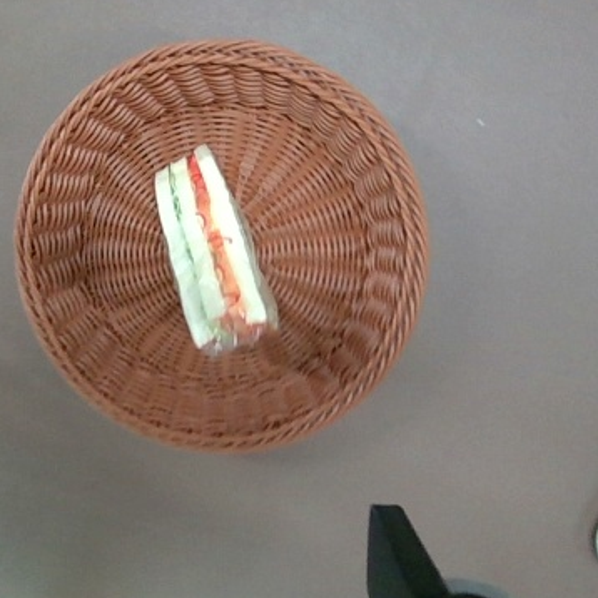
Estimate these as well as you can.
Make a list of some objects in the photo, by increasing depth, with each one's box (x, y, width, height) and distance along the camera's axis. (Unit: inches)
wrapped sandwich: [155, 145, 122, 209]; 15.6 in
brown wicker basket: [15, 40, 413, 411]; 19.0 in

